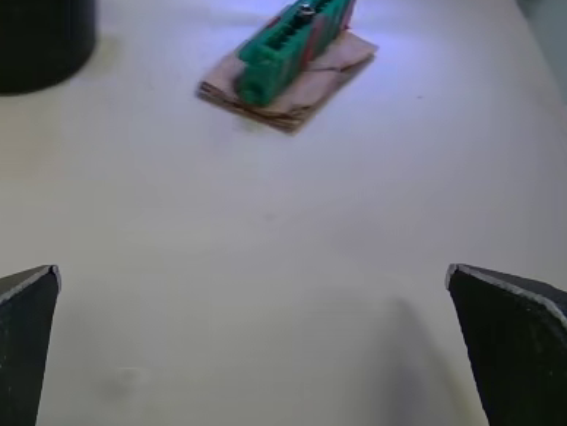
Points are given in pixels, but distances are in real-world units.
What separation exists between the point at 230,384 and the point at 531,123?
0.120 meters

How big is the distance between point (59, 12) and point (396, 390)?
110 millimetres

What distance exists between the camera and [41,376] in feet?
0.276

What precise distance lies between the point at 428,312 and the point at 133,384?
0.061 meters

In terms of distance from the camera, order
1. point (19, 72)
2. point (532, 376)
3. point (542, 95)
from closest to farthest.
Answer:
1. point (532, 376)
2. point (19, 72)
3. point (542, 95)

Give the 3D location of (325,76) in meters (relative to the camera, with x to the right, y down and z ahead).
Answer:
(0.011, -0.037, 0.164)

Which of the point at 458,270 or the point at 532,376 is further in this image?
the point at 458,270

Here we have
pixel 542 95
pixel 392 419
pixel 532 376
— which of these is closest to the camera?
pixel 532 376

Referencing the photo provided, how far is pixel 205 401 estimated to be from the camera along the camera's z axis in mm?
97

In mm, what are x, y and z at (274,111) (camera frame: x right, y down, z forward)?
(-3, -26, 152)

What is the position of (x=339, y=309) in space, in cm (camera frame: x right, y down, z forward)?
(1.1, 1.9, 11.6)

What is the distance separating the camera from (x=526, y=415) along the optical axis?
81mm

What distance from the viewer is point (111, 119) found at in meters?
0.138

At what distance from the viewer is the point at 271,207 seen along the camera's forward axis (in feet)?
0.427

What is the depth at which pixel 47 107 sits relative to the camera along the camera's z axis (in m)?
0.135

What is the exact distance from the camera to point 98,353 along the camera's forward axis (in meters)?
0.097

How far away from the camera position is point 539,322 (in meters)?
0.080

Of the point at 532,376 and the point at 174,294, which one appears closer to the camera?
the point at 532,376

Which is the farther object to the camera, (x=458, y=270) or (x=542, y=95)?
(x=542, y=95)

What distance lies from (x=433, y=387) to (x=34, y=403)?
71mm

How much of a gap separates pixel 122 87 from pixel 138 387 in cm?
8.2

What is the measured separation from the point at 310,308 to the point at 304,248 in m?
0.015

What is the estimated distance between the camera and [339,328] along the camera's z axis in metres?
0.113
